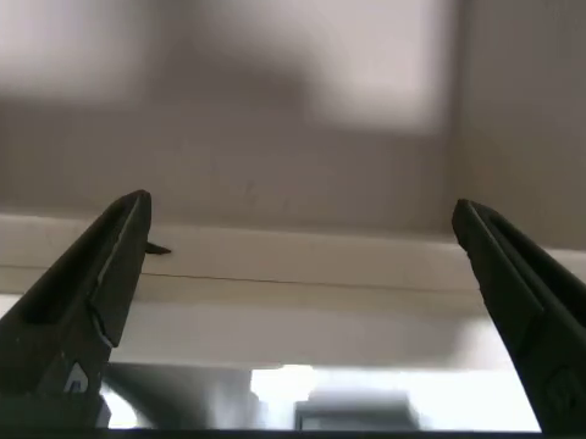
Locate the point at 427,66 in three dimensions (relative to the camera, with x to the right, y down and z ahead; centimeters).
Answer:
(9.5, -10.8, 28.3)

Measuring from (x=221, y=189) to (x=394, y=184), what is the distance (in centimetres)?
12.3

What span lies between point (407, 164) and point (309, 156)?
71 millimetres

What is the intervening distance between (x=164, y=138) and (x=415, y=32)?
0.190 meters

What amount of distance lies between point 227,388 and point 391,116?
23.1 centimetres

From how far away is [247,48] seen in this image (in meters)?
0.269

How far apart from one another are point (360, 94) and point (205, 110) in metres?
0.109

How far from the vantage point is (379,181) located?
287 mm

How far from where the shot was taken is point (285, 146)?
0.278m

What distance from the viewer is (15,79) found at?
25.3cm

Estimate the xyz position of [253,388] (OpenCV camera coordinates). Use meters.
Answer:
(-0.029, 0.125, 0.293)

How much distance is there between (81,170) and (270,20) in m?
0.164

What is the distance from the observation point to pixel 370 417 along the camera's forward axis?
0.306m

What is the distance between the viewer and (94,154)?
0.263m

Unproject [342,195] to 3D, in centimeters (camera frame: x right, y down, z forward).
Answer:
(3.5, -1.7, 28.5)

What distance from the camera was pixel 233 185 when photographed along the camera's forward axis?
0.904ft

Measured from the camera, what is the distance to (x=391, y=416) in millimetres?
308

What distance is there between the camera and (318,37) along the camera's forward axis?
0.273 metres
